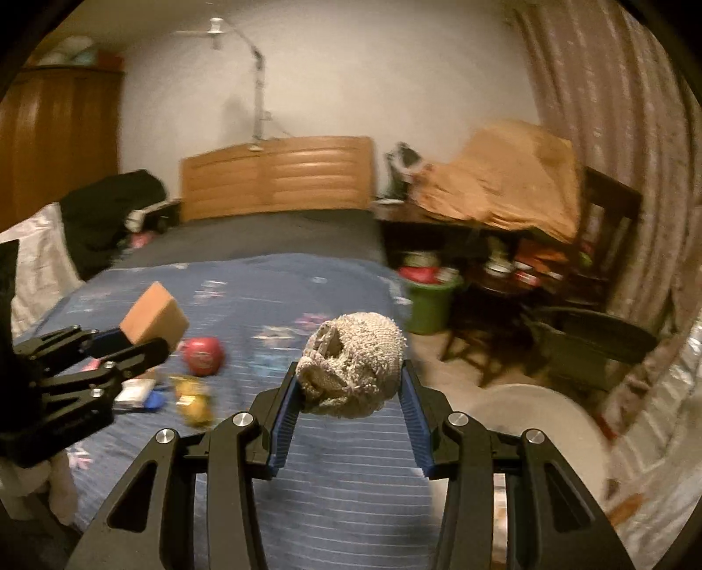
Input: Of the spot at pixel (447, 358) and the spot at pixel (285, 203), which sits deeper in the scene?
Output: the spot at pixel (285, 203)
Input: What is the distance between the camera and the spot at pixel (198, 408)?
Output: 315 millimeters
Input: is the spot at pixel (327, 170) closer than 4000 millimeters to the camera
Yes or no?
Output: yes
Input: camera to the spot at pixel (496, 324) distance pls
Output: 971 millimeters
